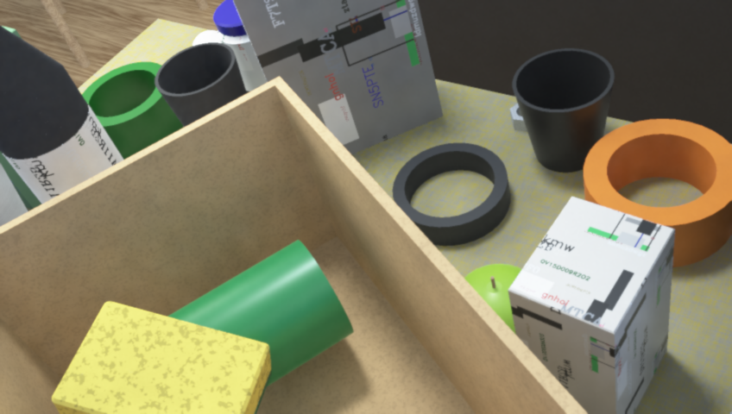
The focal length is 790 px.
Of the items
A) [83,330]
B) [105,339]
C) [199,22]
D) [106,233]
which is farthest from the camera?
[199,22]

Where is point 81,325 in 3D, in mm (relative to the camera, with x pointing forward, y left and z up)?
(593, 215, -90)

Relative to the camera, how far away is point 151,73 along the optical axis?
83.9 cm

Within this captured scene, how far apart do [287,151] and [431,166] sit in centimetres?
15.0

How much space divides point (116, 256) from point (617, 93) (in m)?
0.683

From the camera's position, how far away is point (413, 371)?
566 millimetres

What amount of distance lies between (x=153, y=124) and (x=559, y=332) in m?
0.512

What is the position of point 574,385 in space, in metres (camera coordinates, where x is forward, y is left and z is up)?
(0.474, -0.126, -0.108)

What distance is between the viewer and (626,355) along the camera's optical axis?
443 mm

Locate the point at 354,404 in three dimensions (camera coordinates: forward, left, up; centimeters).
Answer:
(55.9, 0.8, -14.1)

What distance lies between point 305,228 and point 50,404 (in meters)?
0.231

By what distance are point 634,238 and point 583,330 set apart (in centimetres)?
6.3

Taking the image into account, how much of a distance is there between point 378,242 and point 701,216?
0.225 m

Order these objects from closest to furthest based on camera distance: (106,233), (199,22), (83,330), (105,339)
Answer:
1. (105,339)
2. (106,233)
3. (83,330)
4. (199,22)

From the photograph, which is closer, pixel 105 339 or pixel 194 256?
pixel 105 339

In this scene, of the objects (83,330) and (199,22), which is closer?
(83,330)

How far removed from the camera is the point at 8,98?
0.569m

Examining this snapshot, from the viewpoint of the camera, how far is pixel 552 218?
63.3cm

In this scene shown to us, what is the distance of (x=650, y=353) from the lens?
1.614 feet

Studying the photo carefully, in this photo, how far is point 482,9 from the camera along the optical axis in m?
1.026

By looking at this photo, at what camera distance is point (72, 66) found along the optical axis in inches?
89.86

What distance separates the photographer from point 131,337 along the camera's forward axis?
0.471m
